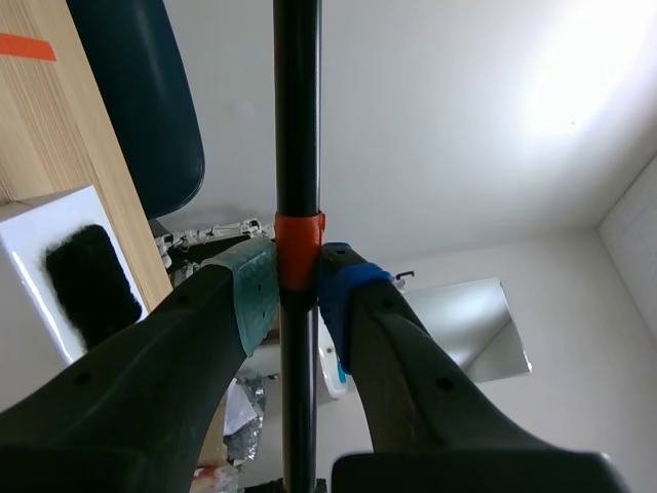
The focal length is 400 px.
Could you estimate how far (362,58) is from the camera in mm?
1357

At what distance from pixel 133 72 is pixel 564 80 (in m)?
1.602

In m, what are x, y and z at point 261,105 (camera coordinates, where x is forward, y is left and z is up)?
(1.453, 0.267, 0.504)

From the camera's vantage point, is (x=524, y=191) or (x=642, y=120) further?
(x=524, y=191)

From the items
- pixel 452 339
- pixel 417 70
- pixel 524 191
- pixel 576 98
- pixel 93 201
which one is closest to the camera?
pixel 93 201

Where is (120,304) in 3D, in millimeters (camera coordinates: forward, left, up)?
(332, 179, -50)

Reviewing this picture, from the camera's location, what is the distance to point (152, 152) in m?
0.597

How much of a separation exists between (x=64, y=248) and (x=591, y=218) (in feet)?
9.671

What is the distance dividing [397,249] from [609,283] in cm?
139.7

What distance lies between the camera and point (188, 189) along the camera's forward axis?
0.616 meters

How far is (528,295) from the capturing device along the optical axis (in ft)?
8.414

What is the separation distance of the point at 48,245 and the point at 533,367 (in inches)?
103.33

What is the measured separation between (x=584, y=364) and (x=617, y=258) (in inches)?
28.77

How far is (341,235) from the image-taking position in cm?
226.7

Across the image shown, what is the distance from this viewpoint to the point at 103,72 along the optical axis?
56.1 centimetres

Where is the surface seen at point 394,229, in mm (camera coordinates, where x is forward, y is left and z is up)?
(2306, -341, 85)

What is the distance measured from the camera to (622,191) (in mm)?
2344

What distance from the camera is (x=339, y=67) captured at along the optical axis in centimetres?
137.7

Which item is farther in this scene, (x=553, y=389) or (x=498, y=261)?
(x=498, y=261)

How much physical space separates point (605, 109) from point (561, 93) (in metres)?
0.286

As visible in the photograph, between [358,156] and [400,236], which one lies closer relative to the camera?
[358,156]

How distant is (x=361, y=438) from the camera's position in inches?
89.55

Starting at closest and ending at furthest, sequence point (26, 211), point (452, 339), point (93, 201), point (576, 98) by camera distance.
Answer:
point (26, 211), point (93, 201), point (576, 98), point (452, 339)
